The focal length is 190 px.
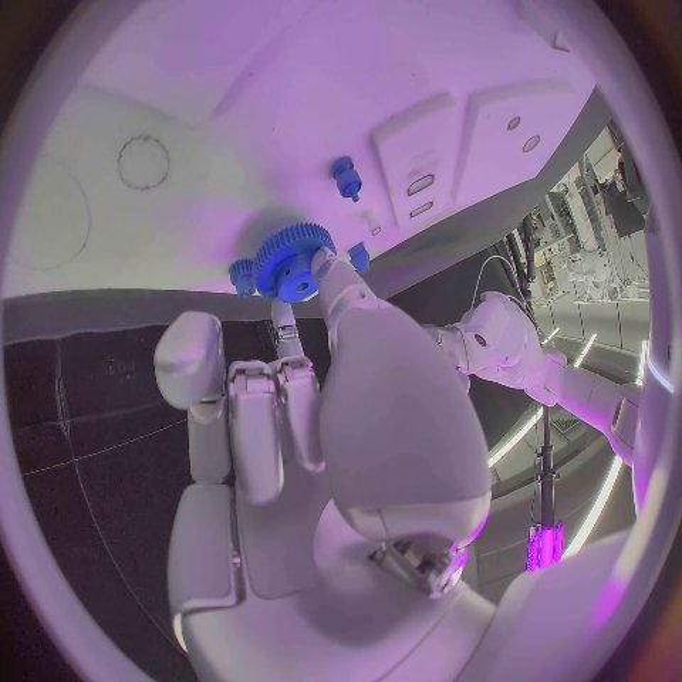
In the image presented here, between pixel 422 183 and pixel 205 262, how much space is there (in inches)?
6.63

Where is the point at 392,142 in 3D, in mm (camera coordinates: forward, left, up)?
(80, -32, 87)

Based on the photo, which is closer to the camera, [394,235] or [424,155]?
[424,155]

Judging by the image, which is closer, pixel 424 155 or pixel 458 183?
pixel 424 155

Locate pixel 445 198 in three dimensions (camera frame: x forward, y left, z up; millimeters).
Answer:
(148, -108, 111)

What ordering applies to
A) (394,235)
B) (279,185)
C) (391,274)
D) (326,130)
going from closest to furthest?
(326,130), (279,185), (394,235), (391,274)

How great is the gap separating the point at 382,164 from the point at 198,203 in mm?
105

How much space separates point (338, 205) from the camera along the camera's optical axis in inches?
5.02

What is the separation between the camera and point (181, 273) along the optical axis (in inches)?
4.36

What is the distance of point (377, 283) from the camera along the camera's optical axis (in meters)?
0.385

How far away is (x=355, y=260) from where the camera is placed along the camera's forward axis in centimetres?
19.6

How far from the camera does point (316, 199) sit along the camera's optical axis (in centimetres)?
11.4

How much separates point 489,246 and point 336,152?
64.0cm

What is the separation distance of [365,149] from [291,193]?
4.8 centimetres

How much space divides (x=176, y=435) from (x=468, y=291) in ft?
3.449

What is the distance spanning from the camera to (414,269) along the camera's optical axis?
395 mm

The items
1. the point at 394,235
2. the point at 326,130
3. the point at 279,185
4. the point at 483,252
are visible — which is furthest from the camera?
the point at 483,252

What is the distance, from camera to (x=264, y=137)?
0.203 ft

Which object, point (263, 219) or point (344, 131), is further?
point (263, 219)

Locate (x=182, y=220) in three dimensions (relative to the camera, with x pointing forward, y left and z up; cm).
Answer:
(7.6, 8.2, 5.2)

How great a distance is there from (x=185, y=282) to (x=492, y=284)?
32.27 inches

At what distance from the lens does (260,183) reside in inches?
3.32

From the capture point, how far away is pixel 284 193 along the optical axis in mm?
99
